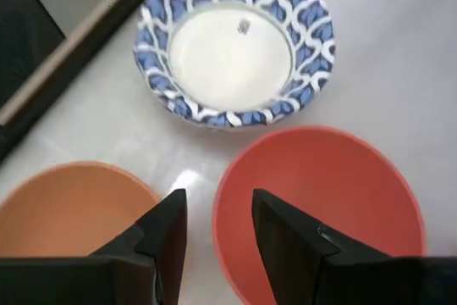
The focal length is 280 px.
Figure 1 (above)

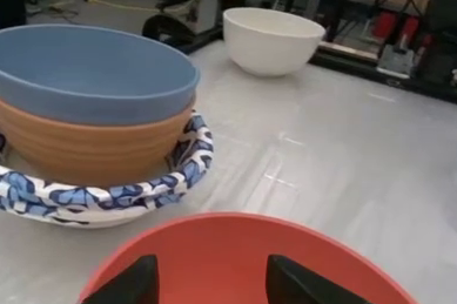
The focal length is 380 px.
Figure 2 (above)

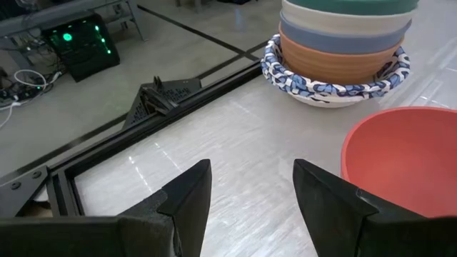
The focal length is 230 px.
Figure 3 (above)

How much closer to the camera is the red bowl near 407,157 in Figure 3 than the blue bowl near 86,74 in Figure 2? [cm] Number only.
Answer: 10.3
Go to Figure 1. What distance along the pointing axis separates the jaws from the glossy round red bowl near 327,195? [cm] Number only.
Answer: 12.2
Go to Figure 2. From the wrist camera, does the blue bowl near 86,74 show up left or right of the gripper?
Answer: left
